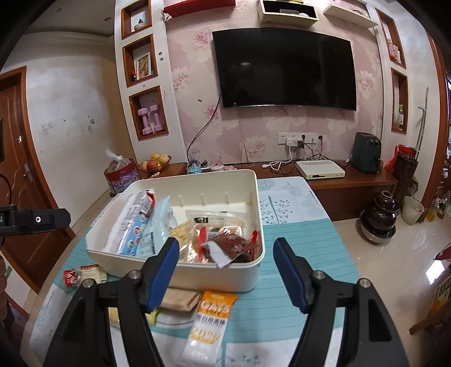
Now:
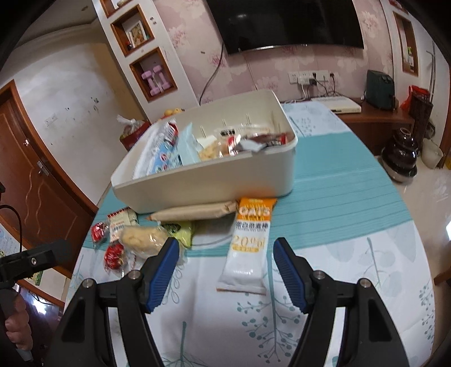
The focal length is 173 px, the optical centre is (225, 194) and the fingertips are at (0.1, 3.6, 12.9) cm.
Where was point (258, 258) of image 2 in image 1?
[213, 349]
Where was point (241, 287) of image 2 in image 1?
out of view
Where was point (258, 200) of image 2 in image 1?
[220, 296]
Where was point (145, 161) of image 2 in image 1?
[119, 230]
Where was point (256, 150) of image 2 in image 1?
[221, 266]
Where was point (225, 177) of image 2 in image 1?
[191, 275]
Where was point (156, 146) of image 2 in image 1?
[131, 219]
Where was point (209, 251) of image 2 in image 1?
[172, 331]
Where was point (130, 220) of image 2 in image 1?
[101, 278]
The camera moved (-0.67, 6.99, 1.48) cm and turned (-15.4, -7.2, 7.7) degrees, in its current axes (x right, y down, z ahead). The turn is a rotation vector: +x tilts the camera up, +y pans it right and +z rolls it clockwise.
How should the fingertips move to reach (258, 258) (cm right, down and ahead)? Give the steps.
Match in image 1: (213, 349)
Lens distortion: too large to triangulate
Depth by eye ≈ 16.9 cm
Right of the camera ≈ 3.4 cm
Down from the camera ≈ 6.7 cm
Offset = (right, down, depth) - fingertips = (3.4, 6.7, 16.9) - (0.1, 3.6, 12.9) = (3.3, 3.1, 4.0) cm
Would the fingertips close on that exact spot? no
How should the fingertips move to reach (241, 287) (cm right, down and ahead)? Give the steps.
Match in image 1: out of view, so can't triangulate
Depth by eye ≈ 16.4 cm
Right of the camera ≈ 1.7 cm
Down from the camera ≈ 9.8 cm
Offset = (right, down, depth) - fingertips = (1.7, 9.8, 16.4) - (0.1, 3.6, 12.9) = (1.6, 6.2, 3.5) cm
Would the fingertips close on that exact spot? no
